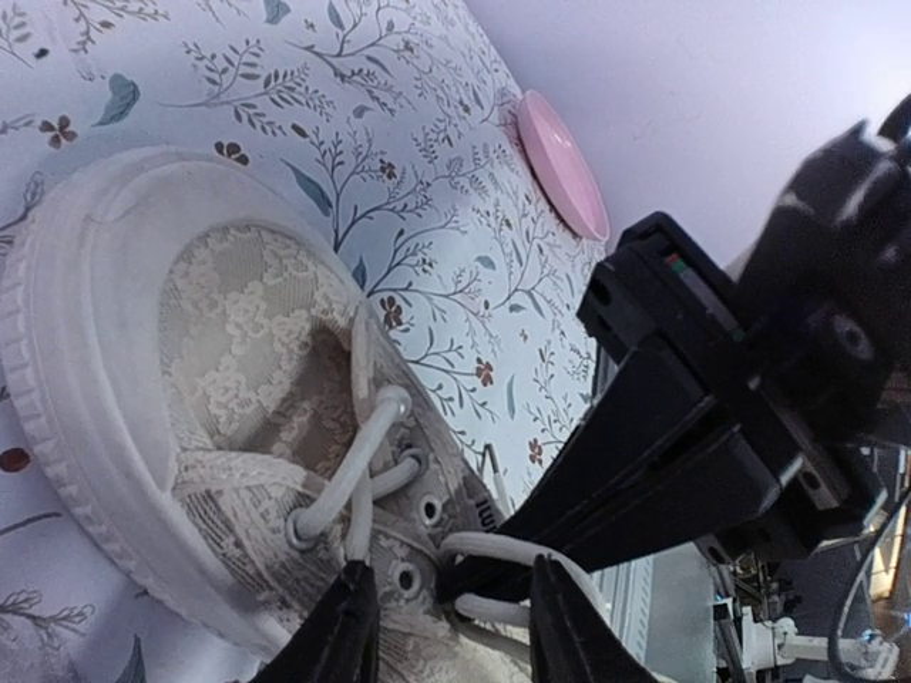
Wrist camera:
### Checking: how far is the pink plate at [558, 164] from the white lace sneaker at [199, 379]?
557 mm.

